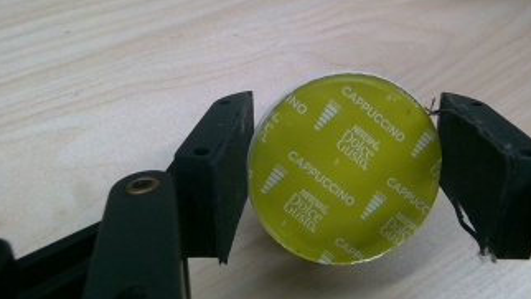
The round yellow foil-lidded capsule is approximately 4.7cm in width.
The depth at the round yellow foil-lidded capsule is 8.5cm.
